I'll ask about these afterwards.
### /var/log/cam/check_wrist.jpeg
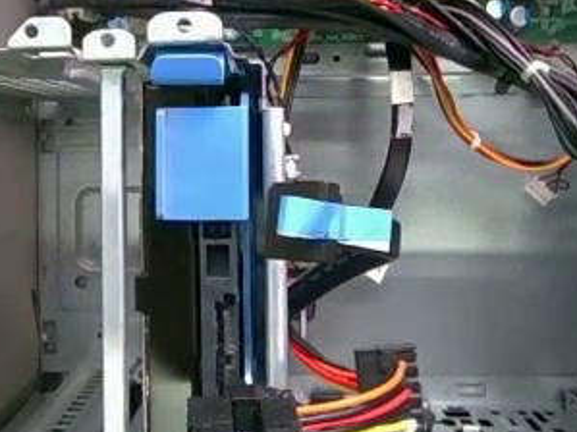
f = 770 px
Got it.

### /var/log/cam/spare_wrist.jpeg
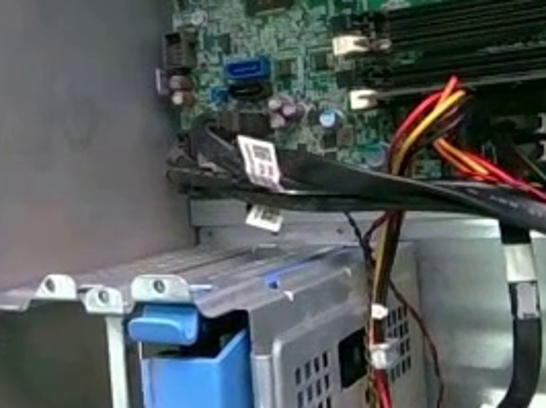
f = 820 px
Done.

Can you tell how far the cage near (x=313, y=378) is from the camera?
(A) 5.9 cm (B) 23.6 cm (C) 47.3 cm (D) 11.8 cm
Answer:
(B)
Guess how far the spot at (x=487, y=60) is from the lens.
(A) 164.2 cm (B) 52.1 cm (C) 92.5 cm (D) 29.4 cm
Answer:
(D)
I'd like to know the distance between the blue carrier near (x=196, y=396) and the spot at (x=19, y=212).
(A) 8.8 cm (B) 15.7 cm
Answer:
(A)
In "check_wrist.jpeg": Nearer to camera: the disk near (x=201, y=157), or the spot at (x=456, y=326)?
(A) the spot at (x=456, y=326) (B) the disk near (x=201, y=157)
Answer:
(B)
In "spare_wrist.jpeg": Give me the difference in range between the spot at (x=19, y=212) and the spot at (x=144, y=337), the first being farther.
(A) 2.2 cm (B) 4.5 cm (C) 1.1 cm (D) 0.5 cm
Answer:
(B)
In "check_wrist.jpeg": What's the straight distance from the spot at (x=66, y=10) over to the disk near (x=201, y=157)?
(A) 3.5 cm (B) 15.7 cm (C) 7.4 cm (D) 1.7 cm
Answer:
(B)
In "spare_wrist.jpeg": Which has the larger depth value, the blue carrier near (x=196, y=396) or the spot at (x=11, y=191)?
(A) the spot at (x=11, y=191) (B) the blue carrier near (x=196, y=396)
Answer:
(A)
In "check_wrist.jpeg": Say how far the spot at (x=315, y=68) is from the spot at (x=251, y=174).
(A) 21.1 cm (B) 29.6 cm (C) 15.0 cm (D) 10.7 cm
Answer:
(C)
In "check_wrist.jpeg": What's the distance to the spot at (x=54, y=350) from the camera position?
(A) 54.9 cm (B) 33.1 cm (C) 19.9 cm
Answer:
(B)
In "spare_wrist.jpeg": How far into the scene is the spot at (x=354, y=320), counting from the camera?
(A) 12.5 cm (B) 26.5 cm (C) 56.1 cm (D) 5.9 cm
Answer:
(B)
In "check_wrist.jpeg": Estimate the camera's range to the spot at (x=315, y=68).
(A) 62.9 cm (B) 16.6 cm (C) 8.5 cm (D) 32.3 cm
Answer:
(D)
